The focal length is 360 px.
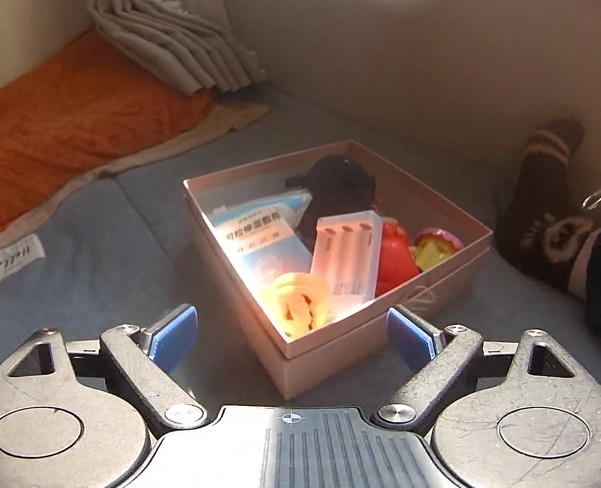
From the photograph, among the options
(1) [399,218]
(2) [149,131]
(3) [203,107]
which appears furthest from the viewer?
(3) [203,107]

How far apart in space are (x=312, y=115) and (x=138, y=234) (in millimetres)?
359

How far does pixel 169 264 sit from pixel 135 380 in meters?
0.279

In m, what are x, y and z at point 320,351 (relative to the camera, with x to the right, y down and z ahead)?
(0.012, 0.064, 0.210)

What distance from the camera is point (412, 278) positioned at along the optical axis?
0.228 metres

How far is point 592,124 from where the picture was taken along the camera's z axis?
31.2 centimetres

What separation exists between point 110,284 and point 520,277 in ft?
1.339

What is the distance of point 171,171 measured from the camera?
46.1cm

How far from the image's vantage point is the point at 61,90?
499 millimetres

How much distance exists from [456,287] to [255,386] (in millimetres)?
176

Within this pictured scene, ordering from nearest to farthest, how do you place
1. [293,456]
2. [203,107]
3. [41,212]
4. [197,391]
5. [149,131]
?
[293,456] < [197,391] < [41,212] < [149,131] < [203,107]

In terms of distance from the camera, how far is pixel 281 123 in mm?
569

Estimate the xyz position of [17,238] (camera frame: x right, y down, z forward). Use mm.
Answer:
(-371, 0, 367)

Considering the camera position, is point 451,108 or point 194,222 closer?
point 194,222

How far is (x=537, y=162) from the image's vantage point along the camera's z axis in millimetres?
333

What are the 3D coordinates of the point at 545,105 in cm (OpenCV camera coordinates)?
(30.5, -16.5, 34.7)

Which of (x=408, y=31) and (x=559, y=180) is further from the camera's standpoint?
(x=408, y=31)

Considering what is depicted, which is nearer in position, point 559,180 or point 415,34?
point 559,180

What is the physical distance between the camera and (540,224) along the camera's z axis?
0.324m

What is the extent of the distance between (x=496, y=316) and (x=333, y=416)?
27.6 cm

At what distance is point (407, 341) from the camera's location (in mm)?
119

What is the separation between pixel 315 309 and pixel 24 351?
0.169 meters

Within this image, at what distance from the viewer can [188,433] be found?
5.6cm
